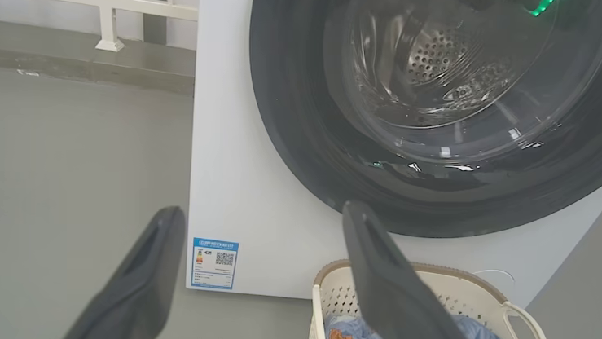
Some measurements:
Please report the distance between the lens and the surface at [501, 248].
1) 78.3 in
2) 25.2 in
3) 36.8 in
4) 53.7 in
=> 2
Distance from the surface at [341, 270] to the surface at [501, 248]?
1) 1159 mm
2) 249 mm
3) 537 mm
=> 2
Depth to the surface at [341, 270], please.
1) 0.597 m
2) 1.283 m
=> 1
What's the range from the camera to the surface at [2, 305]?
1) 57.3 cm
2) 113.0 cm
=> 1
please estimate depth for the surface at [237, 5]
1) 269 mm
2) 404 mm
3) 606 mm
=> 2
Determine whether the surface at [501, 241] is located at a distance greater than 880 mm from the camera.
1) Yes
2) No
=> 2
